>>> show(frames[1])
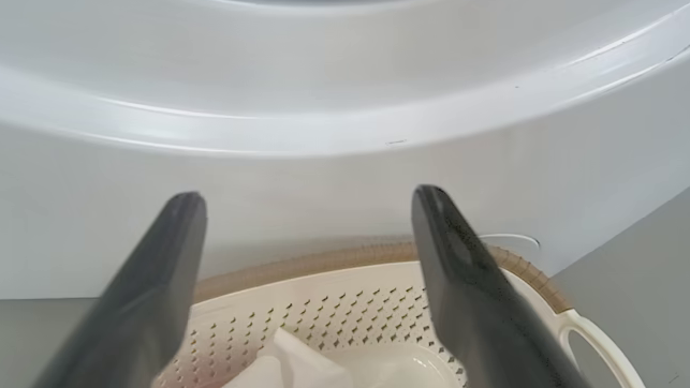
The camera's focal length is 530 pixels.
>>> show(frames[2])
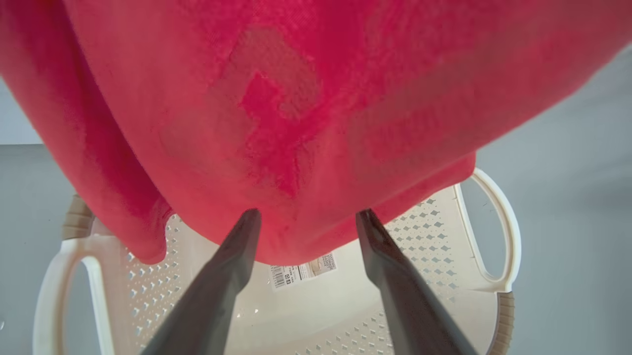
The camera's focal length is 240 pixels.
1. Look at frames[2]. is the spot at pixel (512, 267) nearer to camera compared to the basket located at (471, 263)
Yes
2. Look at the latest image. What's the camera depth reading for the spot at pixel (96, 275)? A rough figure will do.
The depth is 123 mm.
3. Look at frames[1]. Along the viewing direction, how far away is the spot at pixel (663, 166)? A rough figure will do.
It's 324 mm away.
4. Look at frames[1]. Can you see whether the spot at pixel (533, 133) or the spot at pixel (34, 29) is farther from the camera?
The spot at pixel (533, 133) is deeper.
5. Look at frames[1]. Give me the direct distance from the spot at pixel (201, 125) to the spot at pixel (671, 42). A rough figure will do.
199 mm
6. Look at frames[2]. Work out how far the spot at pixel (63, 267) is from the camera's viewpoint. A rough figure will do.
Depth: 104 mm.
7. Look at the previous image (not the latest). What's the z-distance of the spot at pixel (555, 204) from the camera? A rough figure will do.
The spot at pixel (555, 204) sits about 352 mm away.
